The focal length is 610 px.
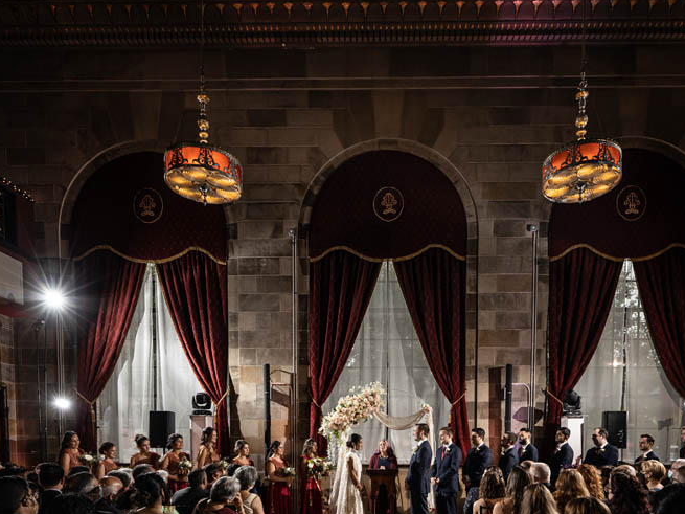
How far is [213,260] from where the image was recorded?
377 inches

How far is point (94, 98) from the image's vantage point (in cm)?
956

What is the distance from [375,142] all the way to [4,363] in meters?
6.47

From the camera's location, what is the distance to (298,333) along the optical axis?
935 cm

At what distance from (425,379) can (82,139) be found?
255 inches

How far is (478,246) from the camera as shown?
362 inches

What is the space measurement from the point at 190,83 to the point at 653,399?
8642 mm

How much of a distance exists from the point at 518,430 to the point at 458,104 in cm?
495

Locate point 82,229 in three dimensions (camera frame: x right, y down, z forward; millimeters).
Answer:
(-4047, -427, 9679)

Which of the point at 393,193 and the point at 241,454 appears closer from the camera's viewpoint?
the point at 241,454

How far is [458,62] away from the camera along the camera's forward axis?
9207 mm

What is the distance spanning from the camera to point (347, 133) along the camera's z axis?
9.36m

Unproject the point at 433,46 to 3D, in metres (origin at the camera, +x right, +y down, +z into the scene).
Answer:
(1.39, -3.20, 9.19)

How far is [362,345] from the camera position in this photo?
965 centimetres

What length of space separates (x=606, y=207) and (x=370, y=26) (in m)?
4.53

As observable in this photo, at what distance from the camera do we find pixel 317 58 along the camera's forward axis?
369 inches

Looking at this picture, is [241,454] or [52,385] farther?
[52,385]

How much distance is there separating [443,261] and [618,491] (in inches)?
219

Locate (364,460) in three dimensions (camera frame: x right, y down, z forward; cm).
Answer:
(35, 313, 948)

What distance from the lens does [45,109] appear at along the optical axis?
9.60 m
